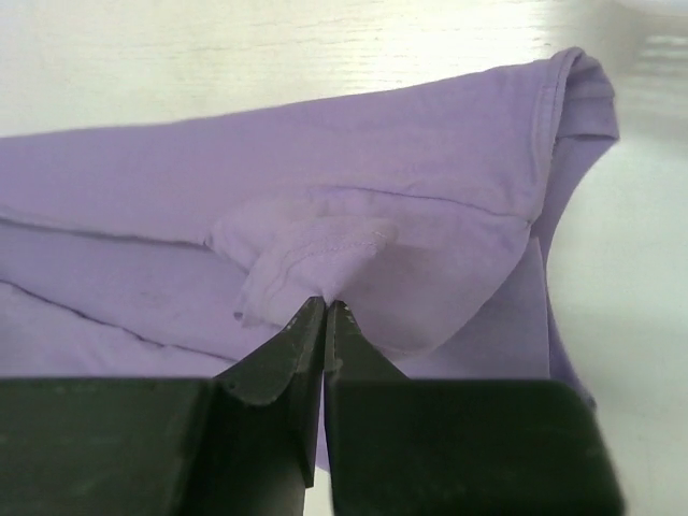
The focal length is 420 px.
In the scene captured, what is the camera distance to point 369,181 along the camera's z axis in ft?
0.91

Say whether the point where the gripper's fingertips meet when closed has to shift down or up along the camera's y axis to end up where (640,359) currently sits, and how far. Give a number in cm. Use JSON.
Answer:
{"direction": "down", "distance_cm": 3.9}

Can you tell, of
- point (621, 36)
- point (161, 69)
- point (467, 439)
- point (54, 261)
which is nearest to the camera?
point (467, 439)

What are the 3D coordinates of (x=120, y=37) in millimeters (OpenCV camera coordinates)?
(-192, -195, 357)

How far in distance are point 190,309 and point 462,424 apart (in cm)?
36.0

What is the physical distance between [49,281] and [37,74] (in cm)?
20.3

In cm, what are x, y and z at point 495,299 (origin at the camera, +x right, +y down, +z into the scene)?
(9.3, 2.1, 25.8)

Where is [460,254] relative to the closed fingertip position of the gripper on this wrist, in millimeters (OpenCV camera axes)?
(73, -22, 93)

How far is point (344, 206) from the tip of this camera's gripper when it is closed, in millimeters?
138

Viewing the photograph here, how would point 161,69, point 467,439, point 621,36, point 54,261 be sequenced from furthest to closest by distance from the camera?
point 54,261 → point 161,69 → point 621,36 → point 467,439

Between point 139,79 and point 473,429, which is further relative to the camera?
point 139,79

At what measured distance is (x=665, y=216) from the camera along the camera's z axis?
0.23 m

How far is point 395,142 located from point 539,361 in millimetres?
164

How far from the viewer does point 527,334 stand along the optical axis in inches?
10.05

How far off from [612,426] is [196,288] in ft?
1.04

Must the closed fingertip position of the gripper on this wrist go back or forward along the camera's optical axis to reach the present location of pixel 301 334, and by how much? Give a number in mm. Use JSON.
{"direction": "back", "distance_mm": 42}

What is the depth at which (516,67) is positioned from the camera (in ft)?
0.79

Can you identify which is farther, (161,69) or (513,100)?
(161,69)

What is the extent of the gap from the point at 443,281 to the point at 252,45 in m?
0.22

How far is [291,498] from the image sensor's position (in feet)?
0.27

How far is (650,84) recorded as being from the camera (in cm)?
22.2

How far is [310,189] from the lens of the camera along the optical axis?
292mm

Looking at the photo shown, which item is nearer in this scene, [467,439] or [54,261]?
[467,439]

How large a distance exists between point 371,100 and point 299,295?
150 millimetres

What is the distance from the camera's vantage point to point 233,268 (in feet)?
1.12

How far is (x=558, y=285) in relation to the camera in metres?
0.25

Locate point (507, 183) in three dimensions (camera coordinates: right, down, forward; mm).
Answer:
(95, -47, 243)
